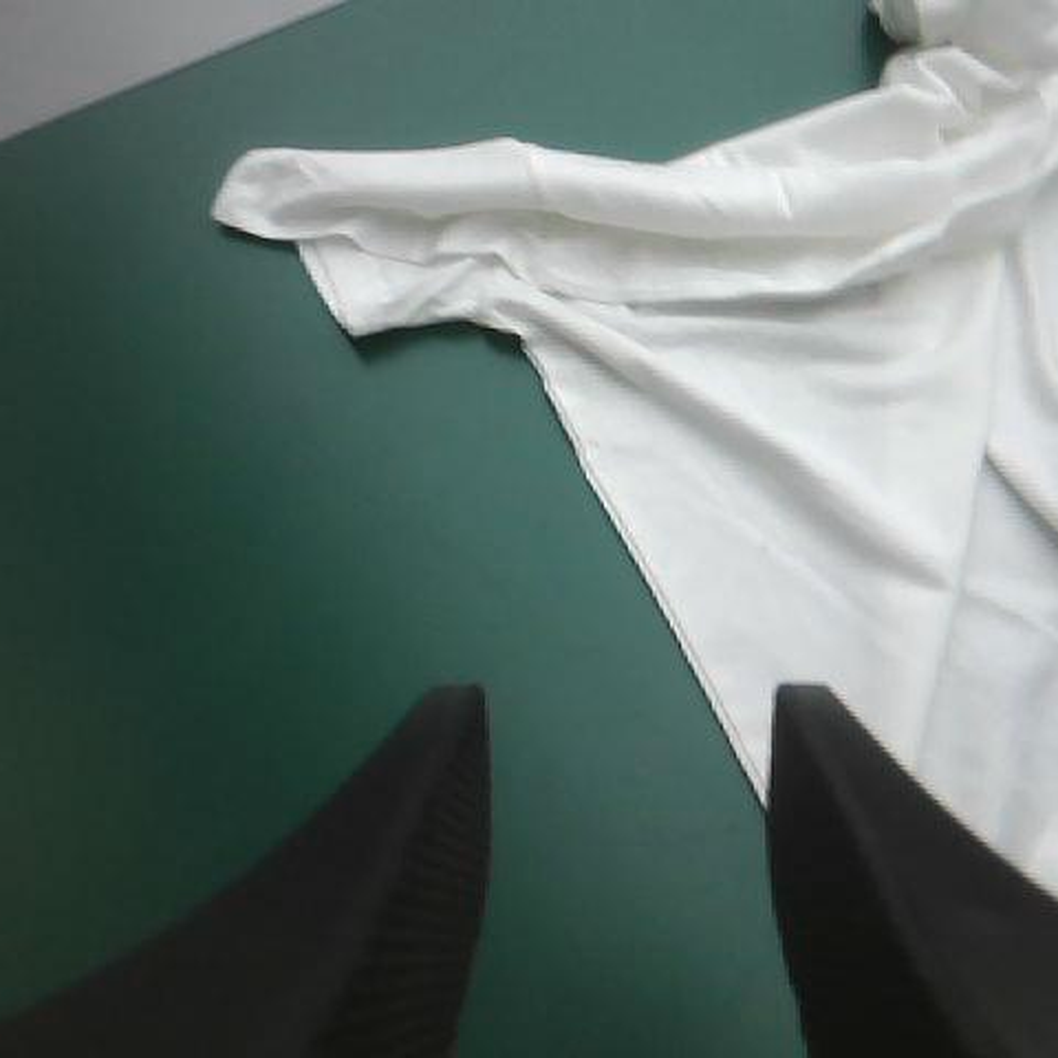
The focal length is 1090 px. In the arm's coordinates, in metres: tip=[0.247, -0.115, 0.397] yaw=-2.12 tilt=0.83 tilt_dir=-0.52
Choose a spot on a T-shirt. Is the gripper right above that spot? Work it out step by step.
T-shirt: at (920, 419)
Spot straight below the gripper: (669, 950)
Error right in the picture: about 0.126 m
Error up in the picture: about 0.221 m
Picture right, in the arm's axes = (cos(yaw), sin(yaw)) = (cos(-2.12), sin(-2.12)) = (-0.522, -0.853)
Picture up, in the arm's axes = (-sin(yaw), cos(yaw)) = (0.853, -0.522)
Move = error right * picture right + error up * picture up = 0.126 * (-0.522, -0.853) + 0.221 * (0.853, -0.522) = (0.123, -0.223) m
New position = tip + move = (0.247, -0.115) + (0.123, -0.223) = (0.370, -0.338) m
Distance to move = sqrt(0.123^2 + (-0.223)^2) = 0.255 m
Lined up (within 0.02 m)? 0.255 >= 0.02, so no
